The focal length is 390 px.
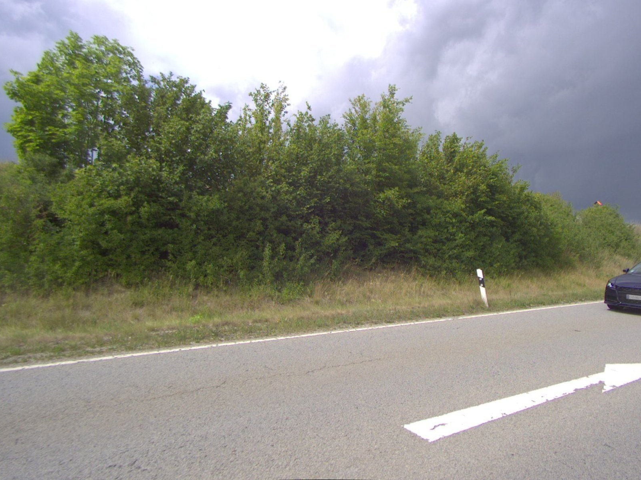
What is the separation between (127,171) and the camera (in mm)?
9580

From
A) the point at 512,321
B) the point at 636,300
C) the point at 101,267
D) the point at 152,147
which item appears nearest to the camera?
the point at 512,321

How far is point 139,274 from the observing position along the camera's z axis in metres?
9.60

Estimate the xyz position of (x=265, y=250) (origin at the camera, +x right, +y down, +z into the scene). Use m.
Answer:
(-1.49, 0.28, 10.76)

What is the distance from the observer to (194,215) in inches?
411

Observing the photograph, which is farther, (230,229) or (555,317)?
(230,229)

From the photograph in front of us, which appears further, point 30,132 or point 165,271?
point 30,132

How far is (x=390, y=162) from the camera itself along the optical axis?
13.6 meters

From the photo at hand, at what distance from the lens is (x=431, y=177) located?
16.2 meters

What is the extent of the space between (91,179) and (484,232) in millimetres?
14520

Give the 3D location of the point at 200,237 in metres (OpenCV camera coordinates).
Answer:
(-3.23, -0.06, 10.70)

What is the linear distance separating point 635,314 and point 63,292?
42.3 feet

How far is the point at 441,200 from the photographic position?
51.7 ft

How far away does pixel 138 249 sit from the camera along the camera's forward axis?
393 inches

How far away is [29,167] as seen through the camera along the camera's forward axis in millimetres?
10129

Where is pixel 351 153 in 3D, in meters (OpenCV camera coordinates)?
(1.11, -2.98, 14.08)

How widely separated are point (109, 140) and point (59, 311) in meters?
4.09

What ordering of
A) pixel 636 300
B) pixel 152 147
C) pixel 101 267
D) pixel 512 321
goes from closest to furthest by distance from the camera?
1. pixel 512 321
2. pixel 101 267
3. pixel 152 147
4. pixel 636 300

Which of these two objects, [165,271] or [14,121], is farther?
[14,121]

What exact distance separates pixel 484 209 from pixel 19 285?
16178 mm

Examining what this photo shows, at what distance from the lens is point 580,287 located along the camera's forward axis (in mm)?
15238

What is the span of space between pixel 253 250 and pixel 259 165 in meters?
2.74

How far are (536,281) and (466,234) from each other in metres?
4.12
